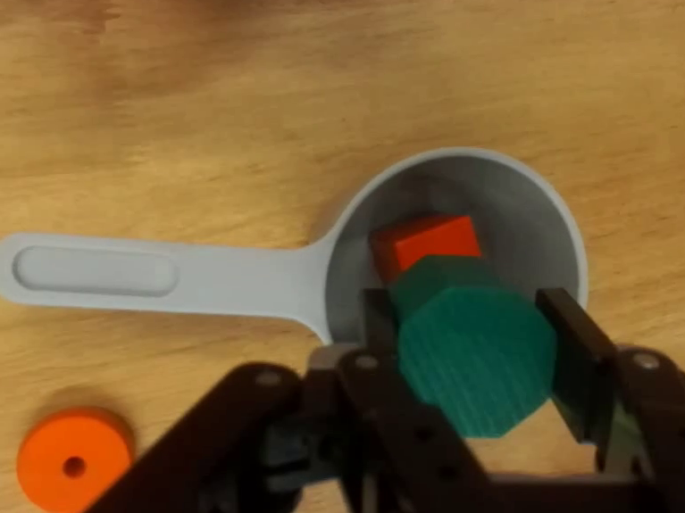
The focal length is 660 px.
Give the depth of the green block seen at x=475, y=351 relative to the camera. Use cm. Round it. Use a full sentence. From the lens, the green block seen at x=475, y=351 is about 15cm away.
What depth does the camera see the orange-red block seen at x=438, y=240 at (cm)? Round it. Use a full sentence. In camera coordinates, the orange-red block seen at x=438, y=240 has a depth of 21cm.
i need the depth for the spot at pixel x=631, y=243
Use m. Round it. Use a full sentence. Along the camera's viewing axis, the spot at pixel x=631, y=243 is 0.27m out.
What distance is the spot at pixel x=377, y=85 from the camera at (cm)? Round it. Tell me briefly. The spot at pixel x=377, y=85 is at a depth of 24cm.
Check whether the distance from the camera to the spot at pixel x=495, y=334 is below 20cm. yep
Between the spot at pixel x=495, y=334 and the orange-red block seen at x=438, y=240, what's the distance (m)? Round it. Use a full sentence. The spot at pixel x=495, y=334 and the orange-red block seen at x=438, y=240 sit about 0.07m from each other.
